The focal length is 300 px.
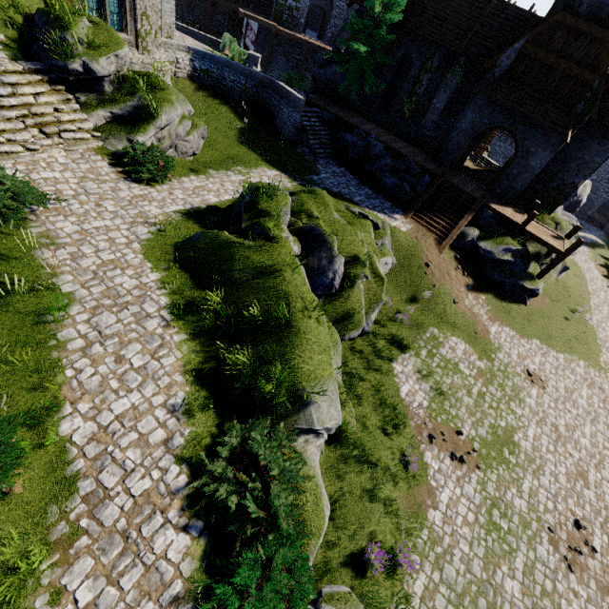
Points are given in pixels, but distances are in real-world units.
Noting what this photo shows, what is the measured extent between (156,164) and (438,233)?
16.0m

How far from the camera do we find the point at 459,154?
70.9 feet

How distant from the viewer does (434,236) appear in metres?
19.2

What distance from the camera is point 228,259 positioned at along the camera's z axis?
9.30m

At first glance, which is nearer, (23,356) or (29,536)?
(29,536)

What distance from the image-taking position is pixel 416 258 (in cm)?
1775

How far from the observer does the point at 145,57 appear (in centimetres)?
1709

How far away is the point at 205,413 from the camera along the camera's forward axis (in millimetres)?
7098

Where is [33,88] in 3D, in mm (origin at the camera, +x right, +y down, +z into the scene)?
(-9585, -7665, 10781)

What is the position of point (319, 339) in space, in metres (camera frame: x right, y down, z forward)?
(0.42, 0.98, 8.57)

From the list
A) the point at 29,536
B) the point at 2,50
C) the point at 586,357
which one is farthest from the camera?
the point at 586,357

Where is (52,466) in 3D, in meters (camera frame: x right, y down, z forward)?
(-4.58, 2.95, 5.54)

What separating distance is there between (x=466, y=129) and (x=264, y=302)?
21052 millimetres

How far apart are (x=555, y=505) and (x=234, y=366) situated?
522 inches

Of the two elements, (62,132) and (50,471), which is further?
(62,132)

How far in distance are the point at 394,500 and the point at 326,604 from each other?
3898mm

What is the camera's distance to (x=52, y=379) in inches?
238

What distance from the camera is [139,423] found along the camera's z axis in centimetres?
634

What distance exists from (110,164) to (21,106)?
2.97 metres

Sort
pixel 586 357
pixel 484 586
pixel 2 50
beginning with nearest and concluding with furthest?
pixel 484 586 → pixel 2 50 → pixel 586 357

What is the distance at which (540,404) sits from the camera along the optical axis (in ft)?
49.0

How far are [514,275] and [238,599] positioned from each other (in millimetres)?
21820
